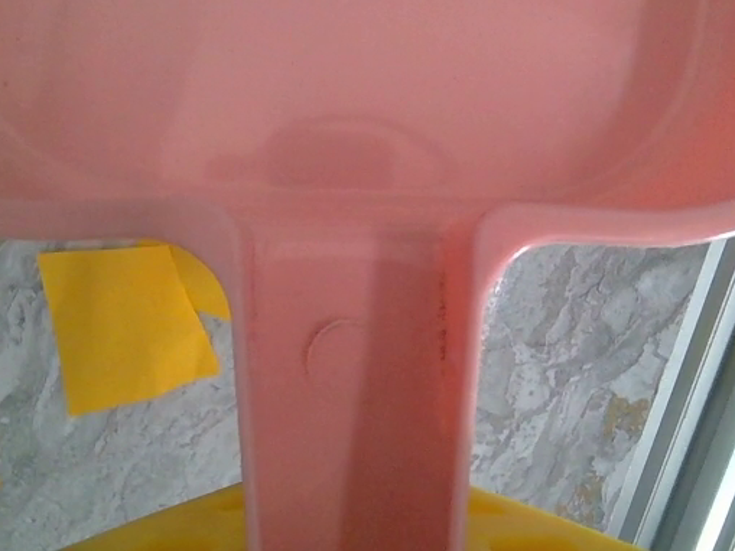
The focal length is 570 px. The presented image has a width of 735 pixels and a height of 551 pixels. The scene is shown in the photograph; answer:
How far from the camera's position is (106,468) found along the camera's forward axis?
0.185 meters

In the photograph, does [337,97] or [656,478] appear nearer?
[337,97]

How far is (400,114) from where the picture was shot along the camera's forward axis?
9.3 centimetres

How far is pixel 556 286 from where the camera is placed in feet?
0.653

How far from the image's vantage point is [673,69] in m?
0.093

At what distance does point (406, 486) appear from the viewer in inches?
2.34

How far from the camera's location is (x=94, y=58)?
0.285ft

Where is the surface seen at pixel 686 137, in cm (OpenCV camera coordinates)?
(4.8, -2.1, 8.7)

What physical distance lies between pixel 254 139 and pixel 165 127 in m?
0.014

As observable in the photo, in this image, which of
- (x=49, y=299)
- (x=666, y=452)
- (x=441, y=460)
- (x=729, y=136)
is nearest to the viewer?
(x=441, y=460)

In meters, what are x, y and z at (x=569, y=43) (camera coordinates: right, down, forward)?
(0.033, -0.038, 0.095)

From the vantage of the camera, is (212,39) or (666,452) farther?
(666,452)

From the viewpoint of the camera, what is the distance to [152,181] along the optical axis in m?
0.089

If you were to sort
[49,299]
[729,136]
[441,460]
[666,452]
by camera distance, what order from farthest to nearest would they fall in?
[666,452], [49,299], [729,136], [441,460]

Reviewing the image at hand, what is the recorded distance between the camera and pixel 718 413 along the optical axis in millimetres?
235

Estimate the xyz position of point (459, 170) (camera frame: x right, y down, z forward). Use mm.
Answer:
(15, -17, 94)

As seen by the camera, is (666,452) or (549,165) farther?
(666,452)

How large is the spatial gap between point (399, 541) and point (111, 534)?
35 mm

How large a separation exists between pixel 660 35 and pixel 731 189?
37 mm

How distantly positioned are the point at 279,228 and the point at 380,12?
0.172 ft

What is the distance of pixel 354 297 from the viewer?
0.186 feet

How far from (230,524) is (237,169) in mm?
53

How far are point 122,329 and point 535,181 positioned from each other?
0.136m
